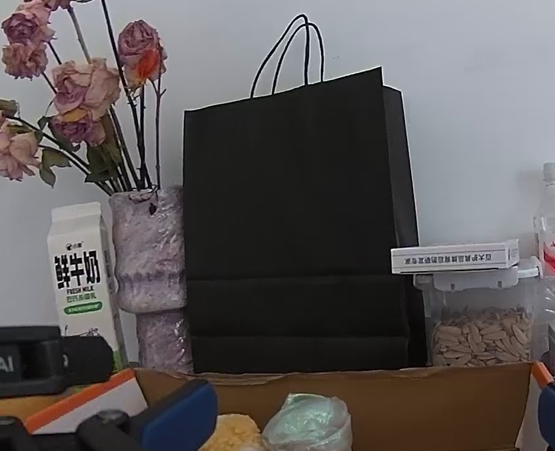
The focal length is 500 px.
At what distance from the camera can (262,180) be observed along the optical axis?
53.2 cm

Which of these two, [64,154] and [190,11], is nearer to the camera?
[64,154]

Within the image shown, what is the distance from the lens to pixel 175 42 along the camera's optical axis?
70.9cm

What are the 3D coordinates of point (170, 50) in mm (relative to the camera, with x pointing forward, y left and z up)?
(713, 170, 265)

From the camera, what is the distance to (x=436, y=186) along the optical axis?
553mm

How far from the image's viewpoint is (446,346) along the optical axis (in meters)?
0.43

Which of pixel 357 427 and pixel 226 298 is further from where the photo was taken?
pixel 226 298

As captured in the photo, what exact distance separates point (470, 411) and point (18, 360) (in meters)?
0.29

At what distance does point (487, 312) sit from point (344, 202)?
6.86 inches

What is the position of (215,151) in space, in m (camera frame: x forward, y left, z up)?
(0.560, 0.072, 0.084)

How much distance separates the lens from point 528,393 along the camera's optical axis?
0.29 metres

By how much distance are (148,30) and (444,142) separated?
36.2 centimetres

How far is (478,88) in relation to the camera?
1.735 ft

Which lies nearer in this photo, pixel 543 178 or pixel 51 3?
pixel 543 178

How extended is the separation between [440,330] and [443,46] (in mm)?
336

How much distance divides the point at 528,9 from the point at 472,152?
195mm

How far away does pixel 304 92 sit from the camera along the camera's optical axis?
51.3 cm

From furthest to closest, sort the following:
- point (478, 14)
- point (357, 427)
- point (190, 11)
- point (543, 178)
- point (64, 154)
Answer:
point (190, 11) > point (64, 154) > point (478, 14) > point (543, 178) > point (357, 427)

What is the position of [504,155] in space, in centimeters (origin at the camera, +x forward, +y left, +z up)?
(51.8, -25.4, 8.4)

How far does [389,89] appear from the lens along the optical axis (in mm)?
480

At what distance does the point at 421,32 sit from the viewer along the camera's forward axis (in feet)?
1.82

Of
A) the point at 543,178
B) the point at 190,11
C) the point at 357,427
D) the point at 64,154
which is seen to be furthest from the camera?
the point at 190,11

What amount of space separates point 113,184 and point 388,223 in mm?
365
